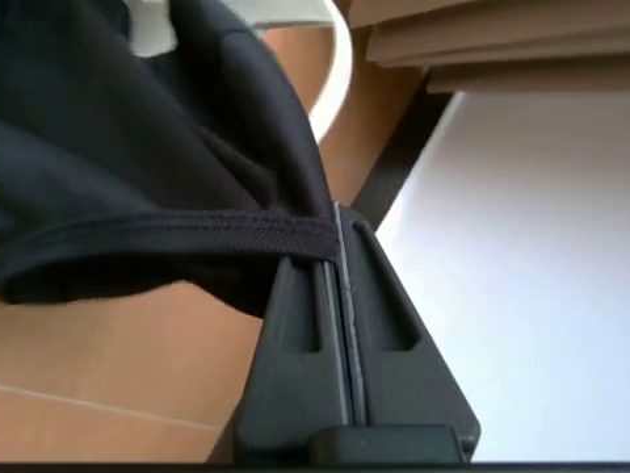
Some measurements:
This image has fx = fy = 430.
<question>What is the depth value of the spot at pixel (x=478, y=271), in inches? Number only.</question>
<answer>20</answer>
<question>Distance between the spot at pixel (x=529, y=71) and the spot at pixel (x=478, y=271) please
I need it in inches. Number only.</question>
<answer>10</answer>
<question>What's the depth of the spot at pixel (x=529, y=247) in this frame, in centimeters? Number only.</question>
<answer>47</answer>
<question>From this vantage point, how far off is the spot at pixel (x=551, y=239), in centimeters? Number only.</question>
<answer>46</answer>
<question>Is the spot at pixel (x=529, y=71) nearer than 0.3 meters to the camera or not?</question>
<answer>No.</answer>
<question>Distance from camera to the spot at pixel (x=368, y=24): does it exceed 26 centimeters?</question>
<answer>Yes.</answer>
